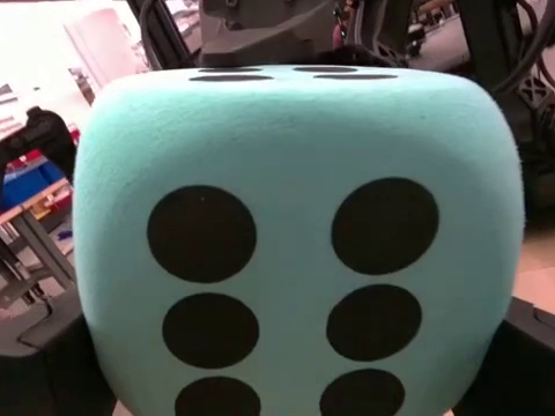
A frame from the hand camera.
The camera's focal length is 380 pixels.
the depth at the spot at (274, 198) in inches? Answer: approx. 2.4 in
does the camera sit more than 40 in from the spot at (548, 281)
(Y/N) Answer: N
What distance separates the spot at (91, 238) from the spot at (489, 121) in inches? Answer: approx. 2.8 in
what is distance of the spot at (489, 121) to the camera
[inches] Answer: approx. 2.6 in
I want to know how far the spot at (91, 238) is from the camera. [inches] Answer: approx. 2.4 in
Say the depth of the spot at (155, 127). [inches] Answer: approx. 2.3 in
depth of the spot at (22, 83)
[inches] Answer: approx. 137.8 in
If I'm looking through this camera, how far away is the spot at (78, 391) in inches? Answer: approx. 2.6 in
